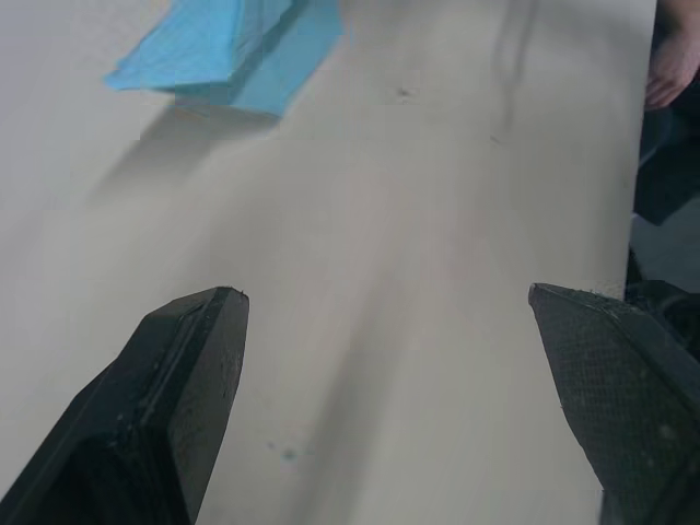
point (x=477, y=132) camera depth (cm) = 26.3
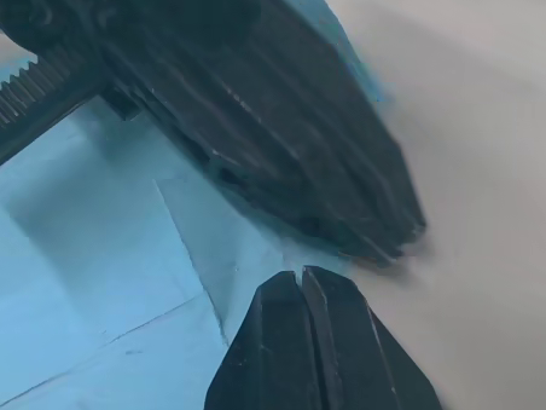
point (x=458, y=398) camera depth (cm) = 8.7
